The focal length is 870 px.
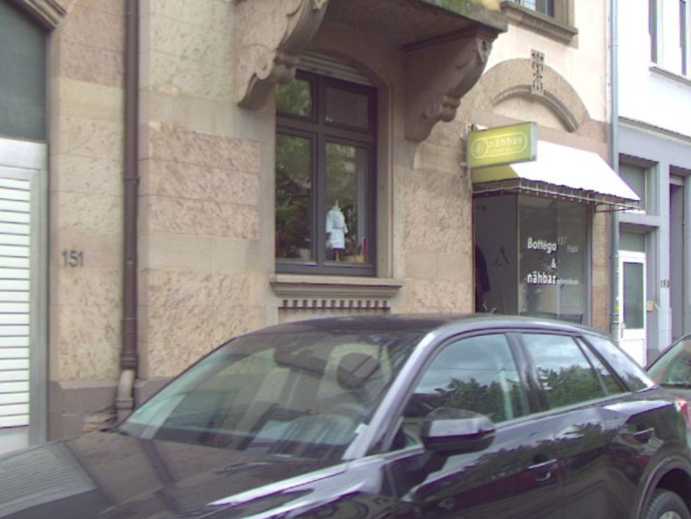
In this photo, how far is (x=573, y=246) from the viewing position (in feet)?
42.4

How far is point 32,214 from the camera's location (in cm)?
667

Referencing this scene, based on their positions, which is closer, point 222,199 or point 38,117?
point 38,117

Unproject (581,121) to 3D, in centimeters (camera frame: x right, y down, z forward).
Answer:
(322, -182, 1264)

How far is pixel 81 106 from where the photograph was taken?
687 centimetres

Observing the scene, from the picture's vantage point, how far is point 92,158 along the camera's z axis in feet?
22.6

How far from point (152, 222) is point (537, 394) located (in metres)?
3.66

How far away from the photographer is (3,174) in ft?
21.4

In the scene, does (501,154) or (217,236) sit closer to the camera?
(217,236)

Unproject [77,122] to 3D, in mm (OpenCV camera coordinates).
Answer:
(-2151, -1056, 6818)

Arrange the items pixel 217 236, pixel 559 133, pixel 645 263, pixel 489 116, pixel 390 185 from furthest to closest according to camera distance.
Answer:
1. pixel 645 263
2. pixel 559 133
3. pixel 489 116
4. pixel 390 185
5. pixel 217 236

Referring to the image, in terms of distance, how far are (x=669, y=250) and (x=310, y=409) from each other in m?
11.2

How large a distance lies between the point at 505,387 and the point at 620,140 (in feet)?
33.6

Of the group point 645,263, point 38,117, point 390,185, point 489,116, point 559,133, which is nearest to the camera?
point 38,117

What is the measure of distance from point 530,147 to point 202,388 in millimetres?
6496

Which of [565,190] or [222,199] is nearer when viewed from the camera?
[222,199]

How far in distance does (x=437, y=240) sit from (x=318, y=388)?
17.4 feet

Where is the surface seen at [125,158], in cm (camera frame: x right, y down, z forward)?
(-184, -81, 712)

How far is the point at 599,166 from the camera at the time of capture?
1230cm

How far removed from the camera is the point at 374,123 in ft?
30.9

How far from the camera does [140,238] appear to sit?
704cm

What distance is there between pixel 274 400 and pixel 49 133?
3.36m

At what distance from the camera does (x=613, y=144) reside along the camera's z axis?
1329 cm
